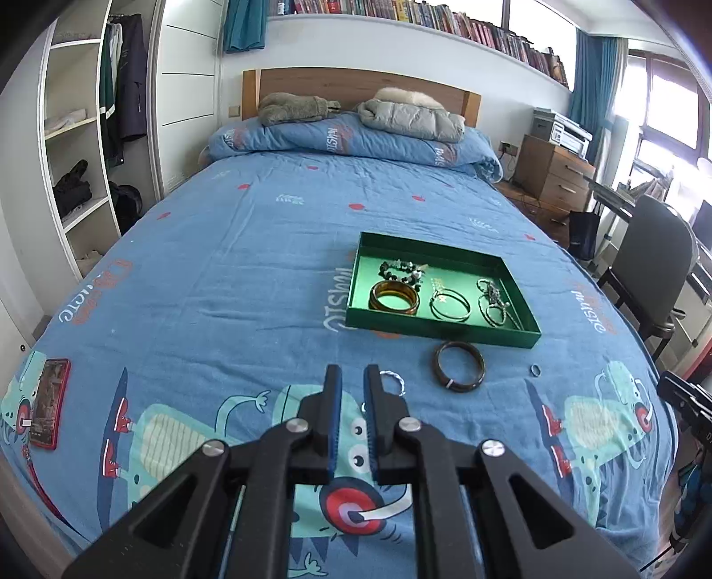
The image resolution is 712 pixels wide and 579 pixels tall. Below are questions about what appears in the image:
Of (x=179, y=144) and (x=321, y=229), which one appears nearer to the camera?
(x=321, y=229)

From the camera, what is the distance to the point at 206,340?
32.7 cm

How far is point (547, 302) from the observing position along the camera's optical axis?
1.533ft

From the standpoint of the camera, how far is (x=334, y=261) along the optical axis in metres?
0.485

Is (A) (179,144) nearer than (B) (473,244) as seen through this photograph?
No

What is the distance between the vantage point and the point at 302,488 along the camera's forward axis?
21.6 centimetres

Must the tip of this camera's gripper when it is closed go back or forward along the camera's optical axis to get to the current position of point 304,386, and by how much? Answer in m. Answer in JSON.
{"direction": "forward", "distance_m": 0.167}

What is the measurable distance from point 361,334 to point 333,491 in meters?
0.201

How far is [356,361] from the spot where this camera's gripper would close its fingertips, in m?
0.203

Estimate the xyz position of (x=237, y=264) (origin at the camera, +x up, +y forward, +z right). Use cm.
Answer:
(6.3, 45.6, -20.4)

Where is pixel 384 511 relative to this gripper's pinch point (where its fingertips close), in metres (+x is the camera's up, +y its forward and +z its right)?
(-0.168, 0.074, 0.031)

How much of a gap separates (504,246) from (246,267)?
24.77 inches

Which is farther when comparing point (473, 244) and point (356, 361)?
point (473, 244)

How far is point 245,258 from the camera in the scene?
0.471m

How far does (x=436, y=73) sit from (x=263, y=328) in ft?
6.272

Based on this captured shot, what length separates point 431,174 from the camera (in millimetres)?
1138

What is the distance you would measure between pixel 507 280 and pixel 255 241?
50.4 cm

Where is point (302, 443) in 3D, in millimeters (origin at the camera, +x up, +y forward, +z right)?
(-42, 71, -15)

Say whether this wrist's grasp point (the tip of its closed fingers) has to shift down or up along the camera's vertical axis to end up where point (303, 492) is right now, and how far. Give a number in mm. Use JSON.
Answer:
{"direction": "down", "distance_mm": 150}

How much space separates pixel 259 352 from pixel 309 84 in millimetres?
1741

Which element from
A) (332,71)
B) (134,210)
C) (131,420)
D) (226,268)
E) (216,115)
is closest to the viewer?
(131,420)

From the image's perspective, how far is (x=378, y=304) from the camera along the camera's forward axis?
15.26 inches

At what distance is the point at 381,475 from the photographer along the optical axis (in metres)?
0.065

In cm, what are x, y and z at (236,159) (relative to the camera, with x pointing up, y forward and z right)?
(66.0, 108.2, -54.5)

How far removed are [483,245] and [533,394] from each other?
0.430m

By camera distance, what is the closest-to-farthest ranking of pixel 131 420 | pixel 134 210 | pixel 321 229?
pixel 131 420 → pixel 321 229 → pixel 134 210

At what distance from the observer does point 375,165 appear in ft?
3.611
